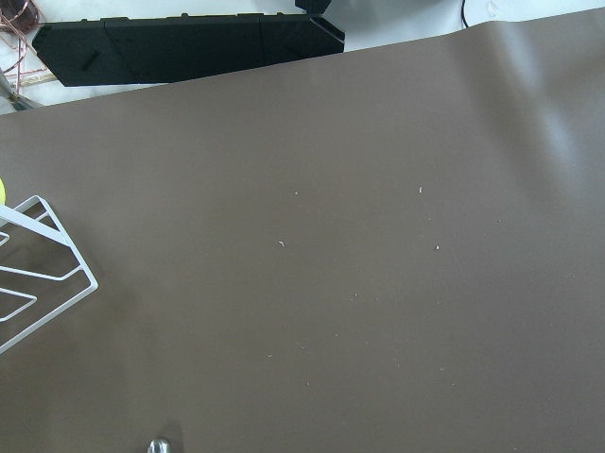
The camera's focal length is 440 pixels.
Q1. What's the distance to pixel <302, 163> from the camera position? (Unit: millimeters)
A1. 529

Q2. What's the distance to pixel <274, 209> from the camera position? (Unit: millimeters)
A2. 513

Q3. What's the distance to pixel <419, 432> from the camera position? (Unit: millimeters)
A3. 451

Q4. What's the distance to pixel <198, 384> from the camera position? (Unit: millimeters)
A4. 462

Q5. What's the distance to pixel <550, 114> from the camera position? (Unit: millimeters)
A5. 550

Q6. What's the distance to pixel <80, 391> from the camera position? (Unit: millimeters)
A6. 458

